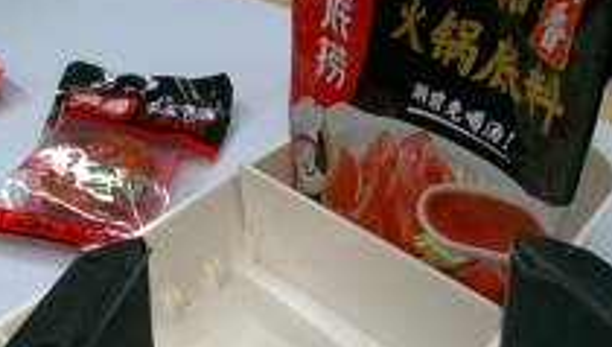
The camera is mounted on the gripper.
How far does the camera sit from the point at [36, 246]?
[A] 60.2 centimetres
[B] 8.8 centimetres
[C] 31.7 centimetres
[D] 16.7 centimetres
[C] 31.7 centimetres
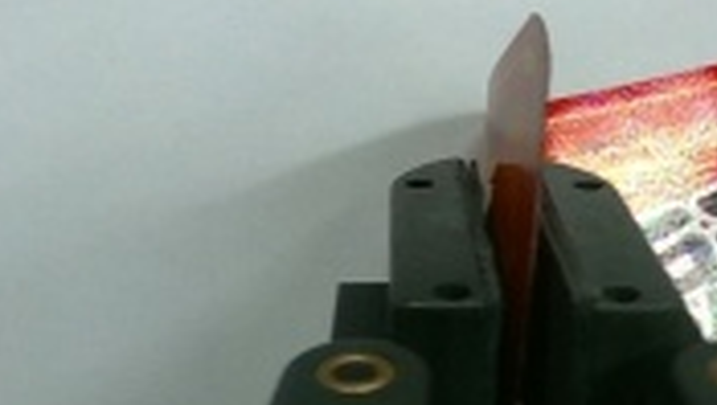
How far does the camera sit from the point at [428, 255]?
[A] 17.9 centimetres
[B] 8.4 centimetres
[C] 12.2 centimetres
[B] 8.4 centimetres
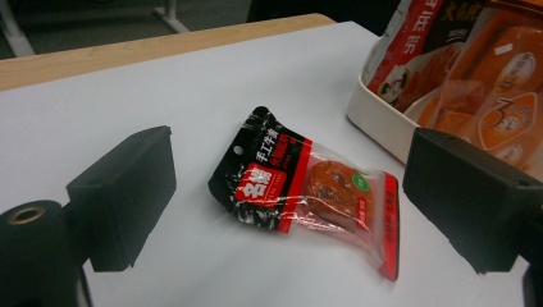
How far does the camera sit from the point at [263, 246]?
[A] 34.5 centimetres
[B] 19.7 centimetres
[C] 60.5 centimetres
[B] 19.7 centimetres
